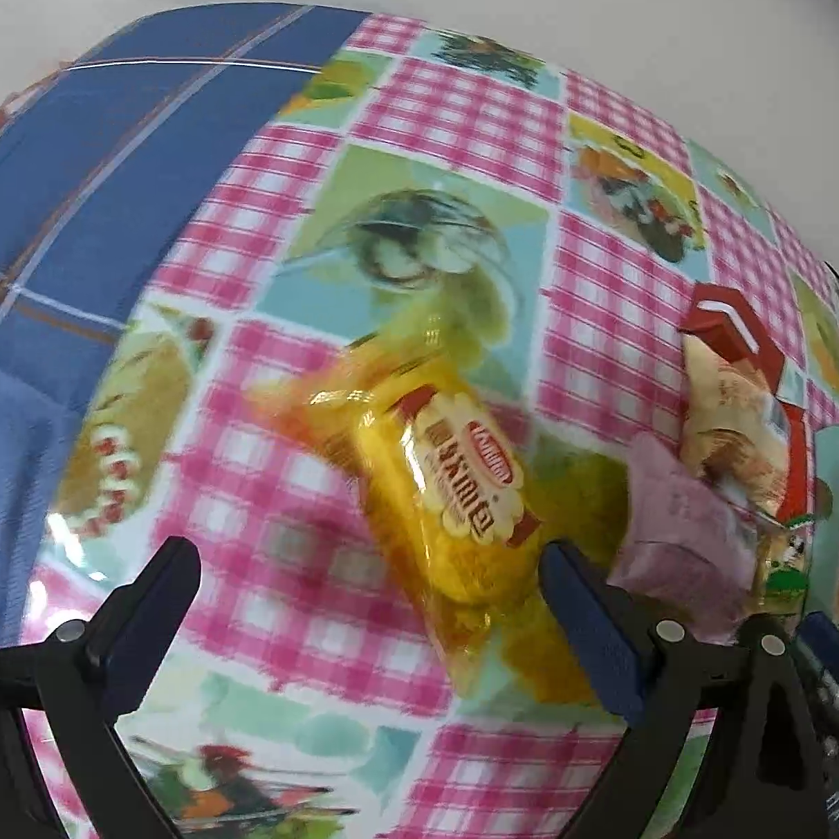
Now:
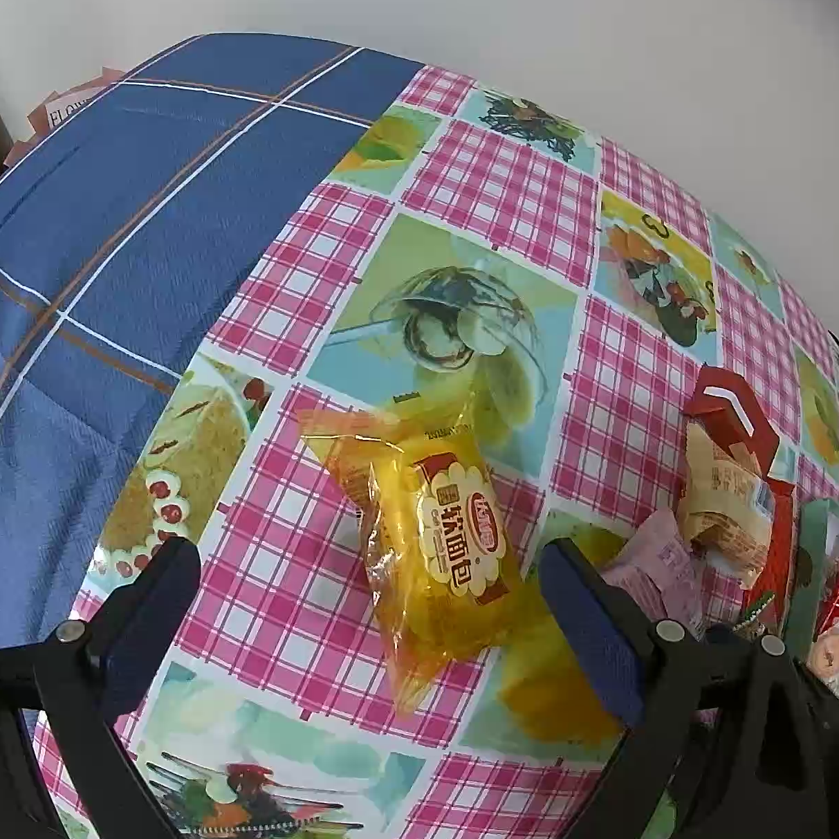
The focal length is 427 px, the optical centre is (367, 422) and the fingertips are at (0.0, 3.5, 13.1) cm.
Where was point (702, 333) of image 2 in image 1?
[690, 251]
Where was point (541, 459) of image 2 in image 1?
[523, 379]
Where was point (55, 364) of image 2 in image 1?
[7, 336]
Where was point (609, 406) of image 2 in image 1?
[594, 322]
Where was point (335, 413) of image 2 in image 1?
[288, 344]
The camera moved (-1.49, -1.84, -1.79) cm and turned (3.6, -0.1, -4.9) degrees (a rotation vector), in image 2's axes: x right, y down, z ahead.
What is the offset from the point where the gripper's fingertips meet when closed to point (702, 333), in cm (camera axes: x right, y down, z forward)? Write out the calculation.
Match in image 1: (690, 251)
Lens distortion: too large to triangulate
Depth by eye ≈ 22.3 cm
Right of the camera ≈ 23.2 cm
Down from the camera ≈ -6.2 cm
From the fingertips = (right, down, depth) - fingertips = (23.2, -6.2, 22.3) - (0.0, 3.5, 13.1) = (23.2, -9.7, 9.2) cm
Would closing now pinch that exact spot? no
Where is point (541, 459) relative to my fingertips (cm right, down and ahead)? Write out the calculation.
Match in image 1: (523, 379)
Lens distortion: too large to triangulate
Depth by eye ≈ 18.4 cm
Right of the camera ≈ 8.0 cm
Down from the camera ≈ 1.7 cm
From the fingertips = (right, down, depth) - fingertips = (8.0, 1.7, 18.4) - (0.0, 3.5, 13.1) = (8.0, -1.8, 5.3) cm
Would closing now pinch that exact spot? no
